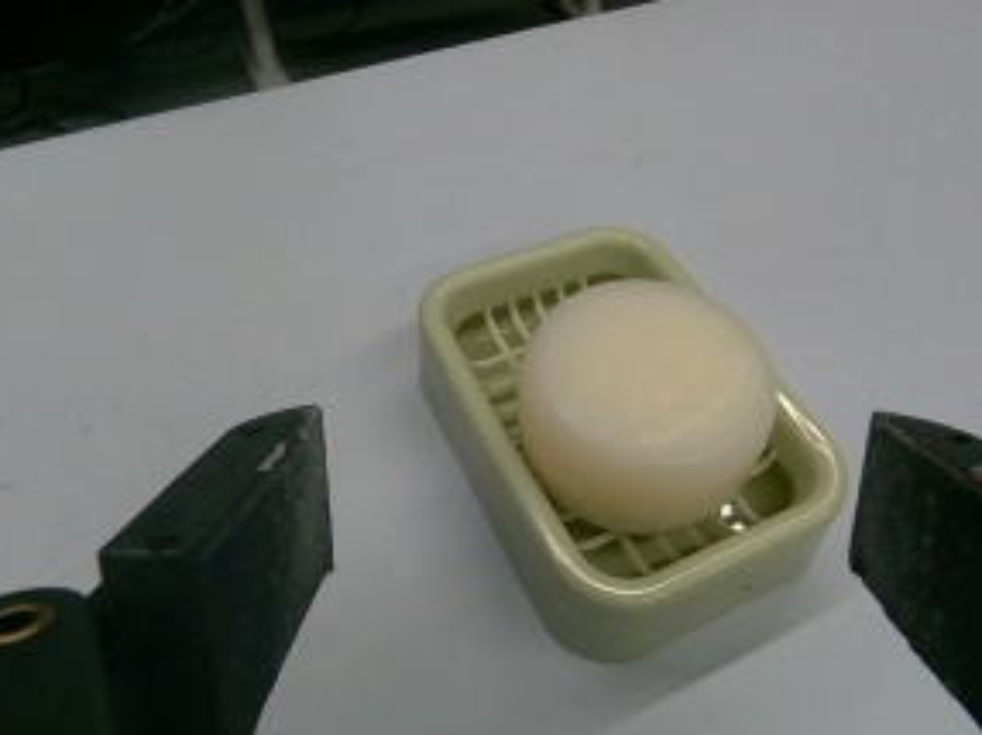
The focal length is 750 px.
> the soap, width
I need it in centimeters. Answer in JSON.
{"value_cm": 6.4}
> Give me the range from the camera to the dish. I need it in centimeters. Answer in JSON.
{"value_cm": 17.8}
